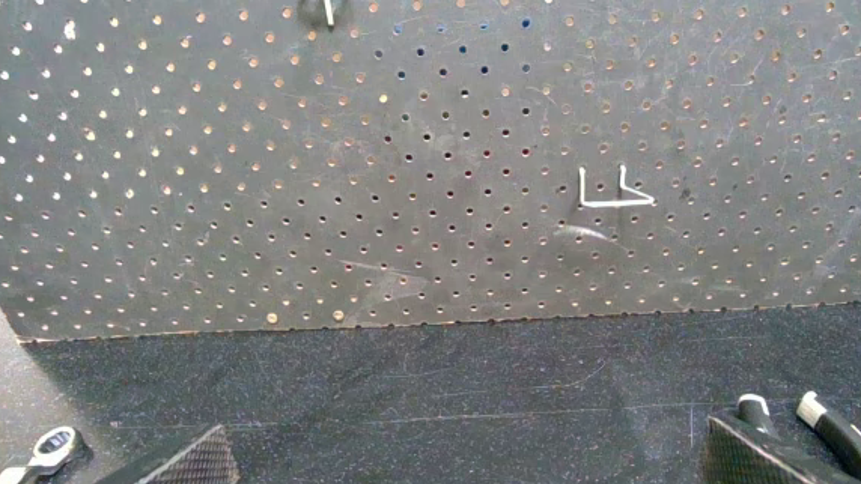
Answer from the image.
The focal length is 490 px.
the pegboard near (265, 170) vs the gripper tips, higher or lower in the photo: Higher
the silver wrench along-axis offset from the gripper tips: 130 mm
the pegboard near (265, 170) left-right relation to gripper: Left
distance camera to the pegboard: 329 mm
